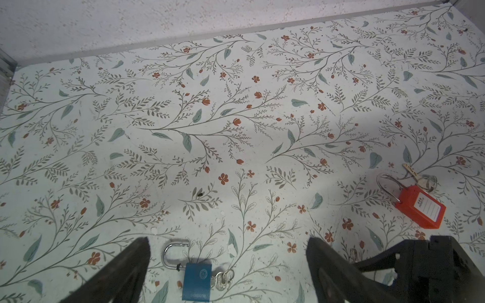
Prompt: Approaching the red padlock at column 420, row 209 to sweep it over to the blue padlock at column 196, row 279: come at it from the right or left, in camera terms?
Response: Right

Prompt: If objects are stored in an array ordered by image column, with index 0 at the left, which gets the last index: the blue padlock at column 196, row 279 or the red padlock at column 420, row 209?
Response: The red padlock

